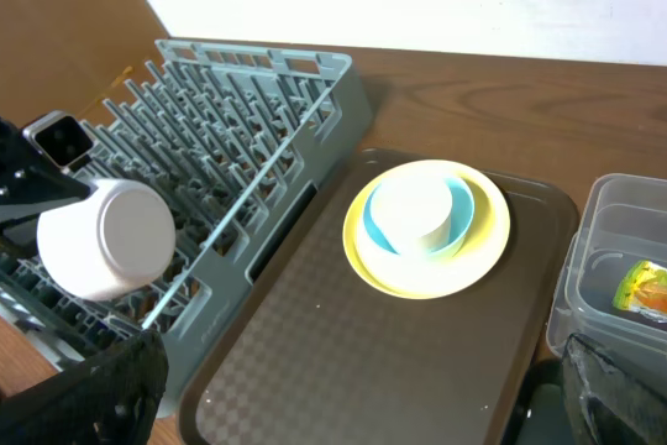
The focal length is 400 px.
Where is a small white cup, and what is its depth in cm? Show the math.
Pixel: (105, 235)
Edges: (83, 200), (138, 287)
Span in pixels = √((138 − 83)² + (287 − 200)²) = 103 px
Actual span ≈ 8.4 cm
Depth = focal length × actual span / span in pixels = 400 × 8.4 / 103 = 32.6 cm
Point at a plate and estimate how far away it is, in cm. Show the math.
Pixel: (406, 278)
Edges: (343, 229), (509, 229)
Span in pixels = 509 − 343 = 166 px
Actual span ≈ 18.5 cm
Depth = focal length × actual span / span in pixels = 400 × 18.5 / 166 = 44.6 cm
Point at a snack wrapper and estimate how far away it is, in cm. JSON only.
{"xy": [656, 294], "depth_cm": 33.5}
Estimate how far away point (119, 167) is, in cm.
63.3
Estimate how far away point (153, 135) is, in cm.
66.7
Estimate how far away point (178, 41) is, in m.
0.717
